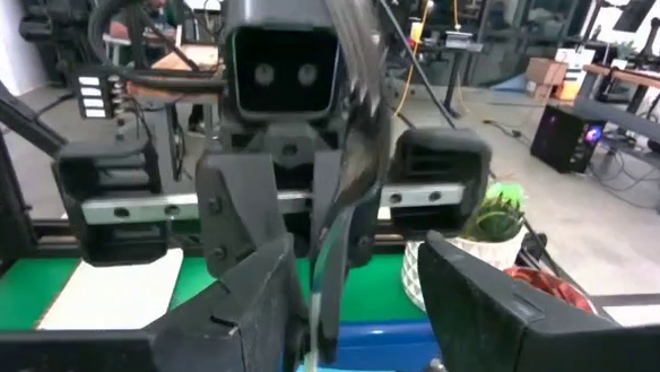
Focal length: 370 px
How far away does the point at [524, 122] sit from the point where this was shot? 416.0 centimeters
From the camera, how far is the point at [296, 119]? 16.1 centimeters
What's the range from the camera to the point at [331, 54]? 15.4 centimeters
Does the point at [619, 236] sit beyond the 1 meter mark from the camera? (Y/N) Y
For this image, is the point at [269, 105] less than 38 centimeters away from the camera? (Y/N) Y
